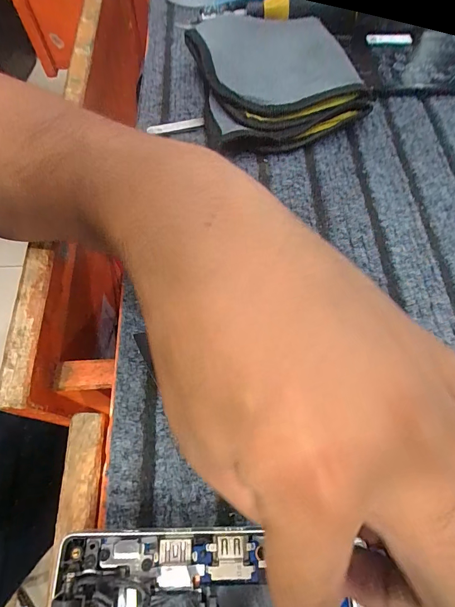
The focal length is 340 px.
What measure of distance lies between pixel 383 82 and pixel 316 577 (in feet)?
1.10

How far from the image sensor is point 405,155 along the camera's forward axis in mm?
251

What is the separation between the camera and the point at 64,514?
15.3 centimetres

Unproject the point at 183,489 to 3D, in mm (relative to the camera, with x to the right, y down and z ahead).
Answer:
(-20, 86, 155)

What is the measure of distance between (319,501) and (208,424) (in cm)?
2.8

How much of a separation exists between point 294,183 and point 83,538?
0.746ft

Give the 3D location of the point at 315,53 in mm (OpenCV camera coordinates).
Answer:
(69, -197, 265)

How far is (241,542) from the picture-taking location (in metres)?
0.14

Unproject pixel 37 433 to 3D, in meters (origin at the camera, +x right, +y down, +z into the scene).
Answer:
(-0.219, 0.150, 0.388)

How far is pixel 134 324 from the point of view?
187 mm

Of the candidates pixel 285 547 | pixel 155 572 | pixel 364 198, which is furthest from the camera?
pixel 364 198

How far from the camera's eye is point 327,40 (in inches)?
10.89

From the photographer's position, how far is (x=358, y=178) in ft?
0.78

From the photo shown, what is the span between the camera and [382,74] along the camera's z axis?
0.28 meters

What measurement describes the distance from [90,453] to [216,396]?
0.12 m

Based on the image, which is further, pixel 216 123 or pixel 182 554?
pixel 216 123

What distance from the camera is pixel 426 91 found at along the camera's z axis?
283mm

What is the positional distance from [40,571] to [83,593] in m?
0.87

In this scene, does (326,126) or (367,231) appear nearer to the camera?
(367,231)

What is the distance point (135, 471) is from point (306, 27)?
0.35 m

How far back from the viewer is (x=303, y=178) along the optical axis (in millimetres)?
235

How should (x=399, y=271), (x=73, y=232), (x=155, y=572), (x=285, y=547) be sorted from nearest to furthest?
(x=285, y=547) → (x=155, y=572) → (x=73, y=232) → (x=399, y=271)

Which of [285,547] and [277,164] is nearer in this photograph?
[285,547]
